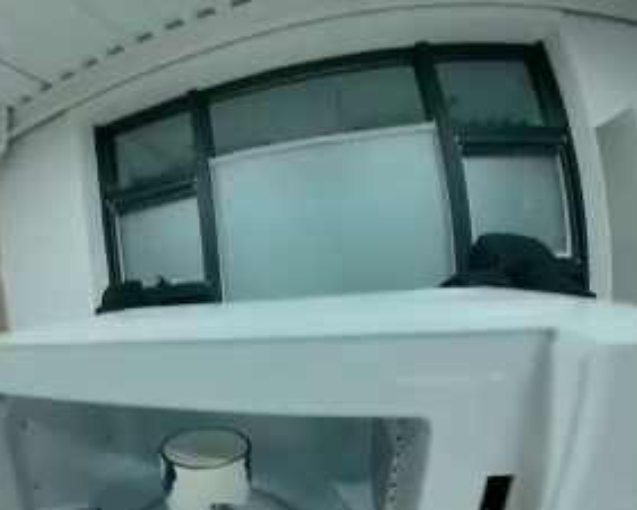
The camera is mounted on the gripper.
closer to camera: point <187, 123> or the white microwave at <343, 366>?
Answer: The white microwave at <343, 366>.
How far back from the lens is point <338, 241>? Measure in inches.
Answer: 106.0 inches.
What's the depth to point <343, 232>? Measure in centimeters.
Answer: 269.9 centimeters.
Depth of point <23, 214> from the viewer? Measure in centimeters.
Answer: 235.8 centimeters.
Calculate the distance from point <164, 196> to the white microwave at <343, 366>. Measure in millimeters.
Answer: 2897 millimeters.
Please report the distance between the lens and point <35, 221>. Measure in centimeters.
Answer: 234.9 centimeters.
